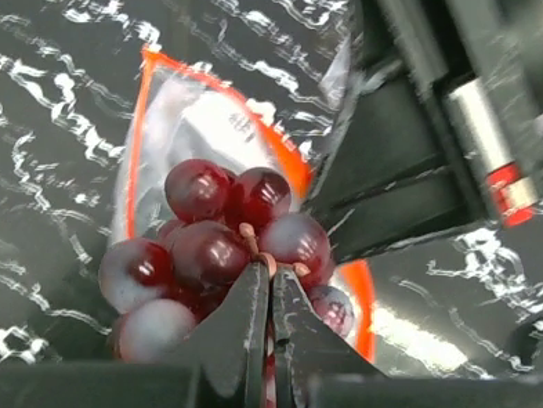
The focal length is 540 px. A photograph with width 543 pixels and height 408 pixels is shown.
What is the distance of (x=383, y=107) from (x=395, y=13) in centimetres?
3.2

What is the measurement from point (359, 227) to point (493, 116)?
65 mm

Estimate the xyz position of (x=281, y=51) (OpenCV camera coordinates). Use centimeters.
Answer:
(1.1, -16.8, 59.8)

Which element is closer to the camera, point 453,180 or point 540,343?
point 453,180

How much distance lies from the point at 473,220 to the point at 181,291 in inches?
3.97

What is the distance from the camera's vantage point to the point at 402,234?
200mm

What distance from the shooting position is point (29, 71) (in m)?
0.530

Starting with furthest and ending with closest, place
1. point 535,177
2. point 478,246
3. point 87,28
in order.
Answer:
1. point 87,28
2. point 478,246
3. point 535,177

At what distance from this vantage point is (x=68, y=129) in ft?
1.666

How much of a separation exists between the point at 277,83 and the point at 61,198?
248mm

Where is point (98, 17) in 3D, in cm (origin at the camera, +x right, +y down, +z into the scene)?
(-18.3, -19.8, 57.6)

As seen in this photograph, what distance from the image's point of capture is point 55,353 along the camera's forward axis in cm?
41.6

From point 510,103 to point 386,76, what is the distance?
4.0 cm

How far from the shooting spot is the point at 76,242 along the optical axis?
45.9 cm

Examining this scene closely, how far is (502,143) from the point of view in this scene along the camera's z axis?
0.164 metres

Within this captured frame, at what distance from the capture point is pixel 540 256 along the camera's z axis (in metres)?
0.535

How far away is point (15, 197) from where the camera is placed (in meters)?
0.469

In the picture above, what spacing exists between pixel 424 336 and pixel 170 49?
384 millimetres

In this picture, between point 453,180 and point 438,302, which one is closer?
point 453,180

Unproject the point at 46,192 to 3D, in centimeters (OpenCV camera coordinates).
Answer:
(-19.8, -1.0, 47.6)

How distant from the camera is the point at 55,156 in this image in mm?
493

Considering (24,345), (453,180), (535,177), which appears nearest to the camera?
(535,177)

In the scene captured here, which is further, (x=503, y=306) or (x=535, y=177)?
(x=503, y=306)
